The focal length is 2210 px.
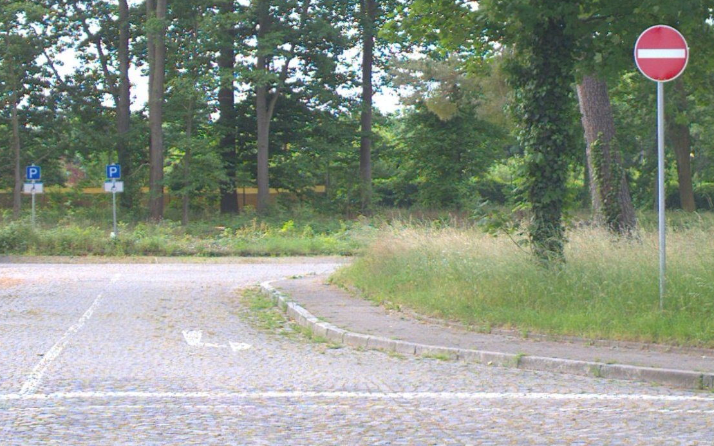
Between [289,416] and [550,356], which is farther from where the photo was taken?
[550,356]

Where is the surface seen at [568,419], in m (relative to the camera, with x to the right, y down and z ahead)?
(1.54, 1.43, 16.08)

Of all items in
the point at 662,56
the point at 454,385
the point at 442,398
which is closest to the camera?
the point at 442,398

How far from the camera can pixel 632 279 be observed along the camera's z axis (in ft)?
79.7

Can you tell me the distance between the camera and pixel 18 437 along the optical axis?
47.3 ft

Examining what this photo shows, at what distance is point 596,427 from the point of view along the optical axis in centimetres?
1549

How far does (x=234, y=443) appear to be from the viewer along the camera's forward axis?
45.9ft

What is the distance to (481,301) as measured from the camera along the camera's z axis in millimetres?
27428

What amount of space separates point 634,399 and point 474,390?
1479mm

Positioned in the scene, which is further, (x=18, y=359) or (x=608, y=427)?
(x=18, y=359)

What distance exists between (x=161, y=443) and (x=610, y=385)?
245 inches

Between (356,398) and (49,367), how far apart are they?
171 inches

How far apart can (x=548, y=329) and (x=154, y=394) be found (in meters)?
7.84

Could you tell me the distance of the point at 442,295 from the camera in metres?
29.5

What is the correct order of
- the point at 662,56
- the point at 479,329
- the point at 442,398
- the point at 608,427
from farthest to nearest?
the point at 479,329
the point at 662,56
the point at 442,398
the point at 608,427

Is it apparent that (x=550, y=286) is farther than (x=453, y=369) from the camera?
Yes

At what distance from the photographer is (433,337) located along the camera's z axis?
973 inches

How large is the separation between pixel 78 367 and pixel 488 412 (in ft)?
17.9

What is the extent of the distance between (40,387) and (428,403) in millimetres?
3471

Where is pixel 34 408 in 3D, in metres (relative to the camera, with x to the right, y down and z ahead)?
(-2.40, 1.38, 16.45)

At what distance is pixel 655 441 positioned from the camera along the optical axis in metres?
14.5

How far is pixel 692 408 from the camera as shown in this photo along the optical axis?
17.0 m

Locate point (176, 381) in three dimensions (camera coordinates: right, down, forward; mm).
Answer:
(-1577, 1373, 19266)
